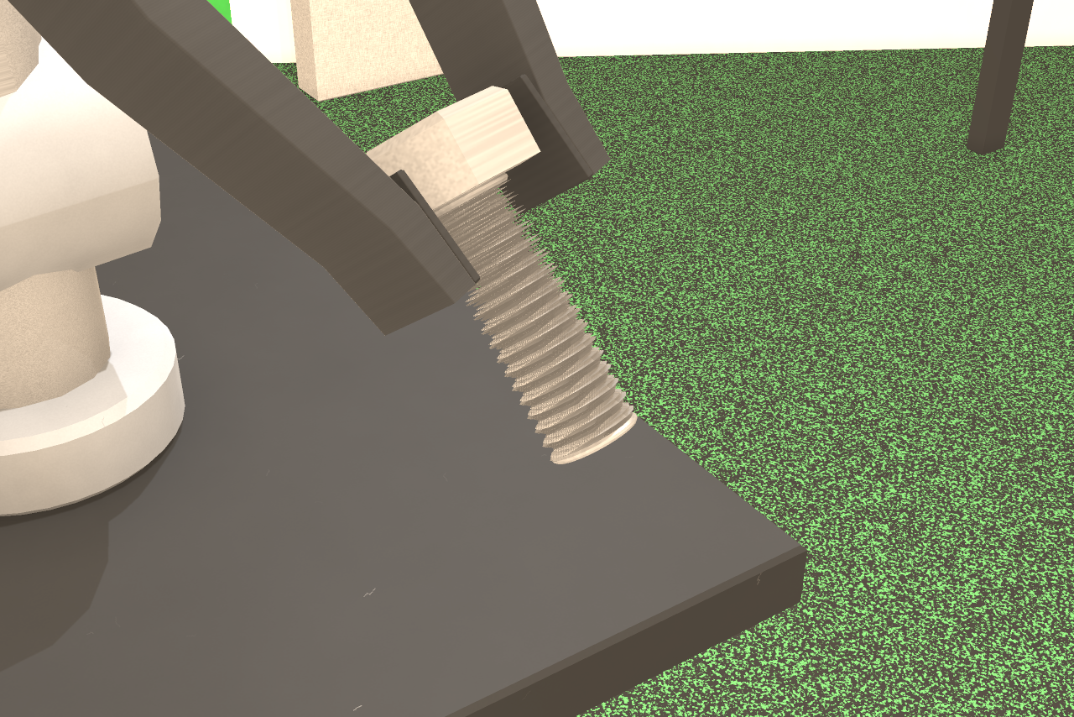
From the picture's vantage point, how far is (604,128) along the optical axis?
3.16 metres

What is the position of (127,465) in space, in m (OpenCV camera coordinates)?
(-0.161, 0.042, 0.525)

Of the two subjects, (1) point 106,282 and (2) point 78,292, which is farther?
(1) point 106,282

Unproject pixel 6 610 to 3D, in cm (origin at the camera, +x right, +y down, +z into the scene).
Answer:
(-18.6, 8.8, 46.8)

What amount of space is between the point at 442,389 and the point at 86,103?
0.19m

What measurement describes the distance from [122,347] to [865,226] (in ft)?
7.72

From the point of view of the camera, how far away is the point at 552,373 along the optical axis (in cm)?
25.9

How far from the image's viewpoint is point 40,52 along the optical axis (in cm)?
48.3

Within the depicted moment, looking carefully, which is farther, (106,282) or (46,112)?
(106,282)

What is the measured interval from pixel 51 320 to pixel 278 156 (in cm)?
31.0

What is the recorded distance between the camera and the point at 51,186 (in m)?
0.47

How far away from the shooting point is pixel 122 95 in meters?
0.23

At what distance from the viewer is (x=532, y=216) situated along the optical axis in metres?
2.77

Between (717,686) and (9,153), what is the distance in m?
1.35

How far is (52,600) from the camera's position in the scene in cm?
47.3

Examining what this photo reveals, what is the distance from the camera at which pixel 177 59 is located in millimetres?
216

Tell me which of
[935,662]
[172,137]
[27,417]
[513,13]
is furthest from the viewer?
[935,662]
